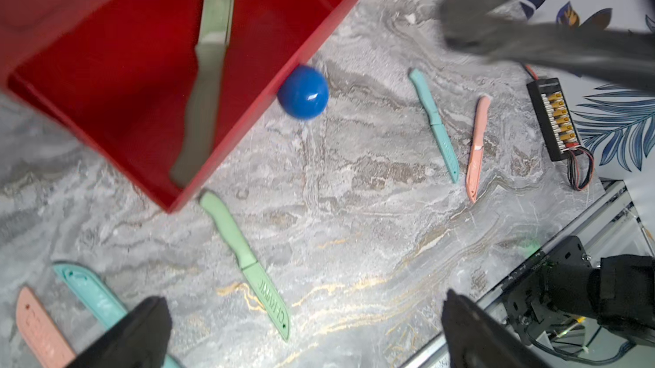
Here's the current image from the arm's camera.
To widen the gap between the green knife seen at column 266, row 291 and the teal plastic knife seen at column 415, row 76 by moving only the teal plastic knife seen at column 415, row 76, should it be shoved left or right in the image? Right.
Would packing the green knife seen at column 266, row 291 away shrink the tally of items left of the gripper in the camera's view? Yes.
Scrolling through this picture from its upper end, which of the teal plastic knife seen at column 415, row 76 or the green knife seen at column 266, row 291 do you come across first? The teal plastic knife.
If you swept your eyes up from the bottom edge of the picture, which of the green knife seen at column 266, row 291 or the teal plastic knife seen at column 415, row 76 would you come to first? The green knife.
